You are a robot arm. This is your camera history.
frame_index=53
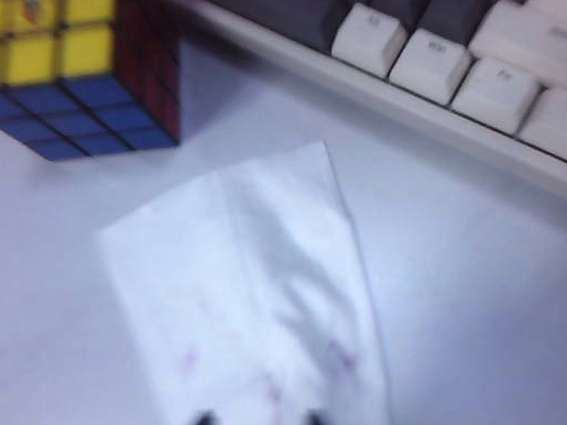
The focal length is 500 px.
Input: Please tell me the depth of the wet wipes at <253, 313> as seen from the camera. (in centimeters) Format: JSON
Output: {"estimate_cm": 19.5}
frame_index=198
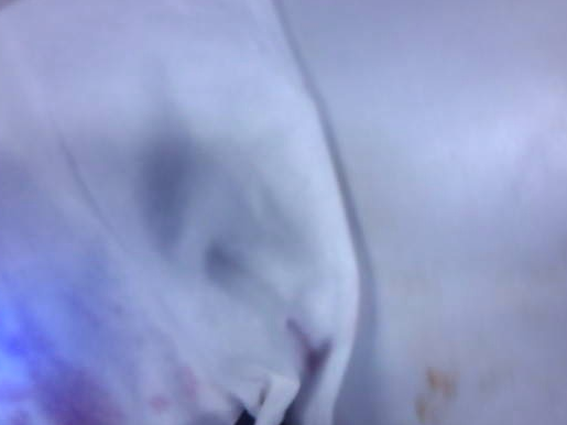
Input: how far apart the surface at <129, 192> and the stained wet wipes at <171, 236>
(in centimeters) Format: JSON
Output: {"estimate_cm": 1.4}
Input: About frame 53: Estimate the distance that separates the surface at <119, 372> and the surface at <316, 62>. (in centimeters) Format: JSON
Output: {"estimate_cm": 14.1}
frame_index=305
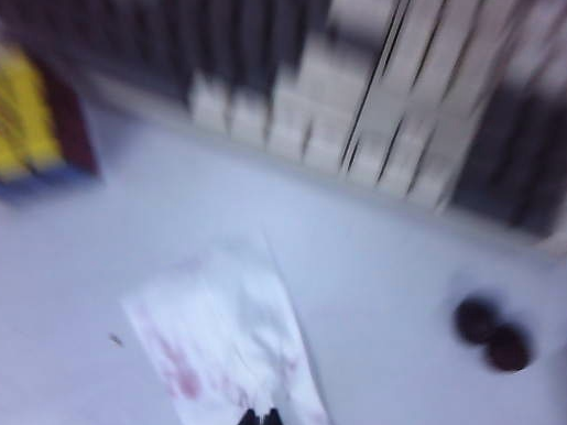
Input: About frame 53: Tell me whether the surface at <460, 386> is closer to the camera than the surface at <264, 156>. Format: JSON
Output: {"estimate": true}
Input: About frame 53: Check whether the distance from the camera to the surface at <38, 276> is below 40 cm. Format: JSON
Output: {"estimate": true}
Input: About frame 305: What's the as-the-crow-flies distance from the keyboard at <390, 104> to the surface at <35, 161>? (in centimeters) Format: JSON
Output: {"estimate_cm": 20.1}
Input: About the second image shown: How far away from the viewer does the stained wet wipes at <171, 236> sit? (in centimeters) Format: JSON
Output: {"estimate_cm": 11.3}
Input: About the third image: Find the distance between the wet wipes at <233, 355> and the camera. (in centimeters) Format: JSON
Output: {"estimate_cm": 32.3}
